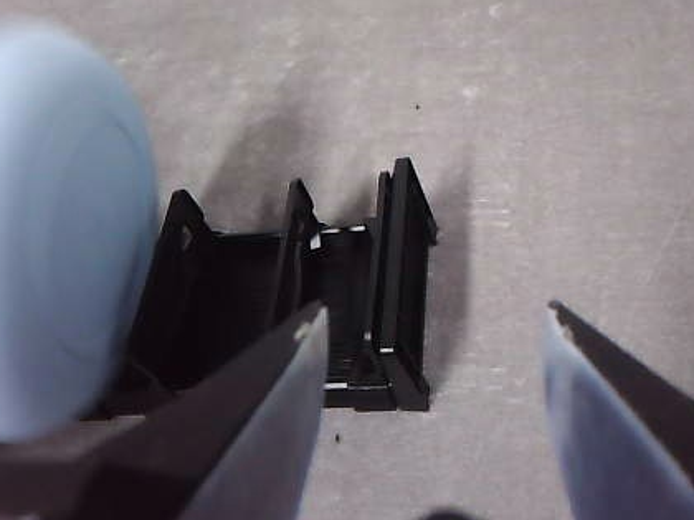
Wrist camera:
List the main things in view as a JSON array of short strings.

["black rack with upright dividers", "pale blue rounded object", "two gripper fingers", "greyish surface"]

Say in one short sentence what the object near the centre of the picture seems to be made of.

It seems to be made of hard plastic.

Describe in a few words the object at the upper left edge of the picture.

blurry pale blue rounded object

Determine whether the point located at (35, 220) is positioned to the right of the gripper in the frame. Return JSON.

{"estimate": false}

